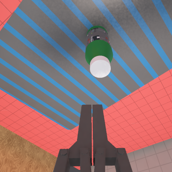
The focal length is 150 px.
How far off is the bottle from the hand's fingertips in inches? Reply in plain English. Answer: roughly 4.1 in
